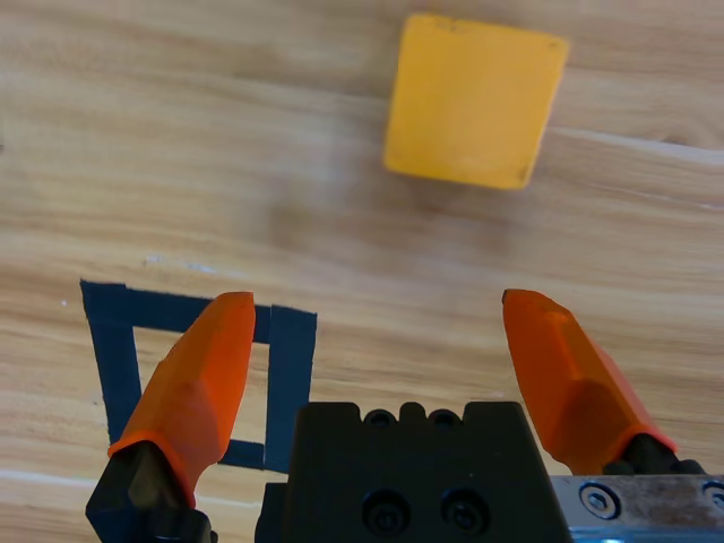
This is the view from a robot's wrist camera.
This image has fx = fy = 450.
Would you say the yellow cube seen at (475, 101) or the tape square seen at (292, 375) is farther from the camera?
tape square
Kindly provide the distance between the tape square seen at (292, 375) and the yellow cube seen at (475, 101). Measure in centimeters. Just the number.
13.8
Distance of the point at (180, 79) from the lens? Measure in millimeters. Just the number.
150
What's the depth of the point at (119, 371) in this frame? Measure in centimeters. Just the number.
21.0
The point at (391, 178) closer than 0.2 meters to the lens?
Yes.
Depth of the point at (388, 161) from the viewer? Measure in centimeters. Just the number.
15.9
